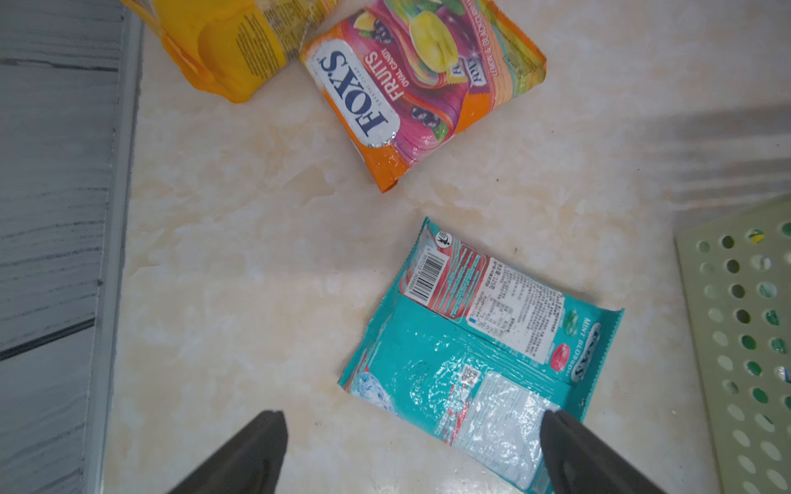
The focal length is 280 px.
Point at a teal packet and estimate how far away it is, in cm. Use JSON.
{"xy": [482, 348], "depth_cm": 18.7}
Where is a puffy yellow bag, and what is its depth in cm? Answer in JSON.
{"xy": [229, 42], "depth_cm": 19.3}
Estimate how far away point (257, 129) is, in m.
0.234
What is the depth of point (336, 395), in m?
0.209
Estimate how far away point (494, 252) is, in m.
0.219
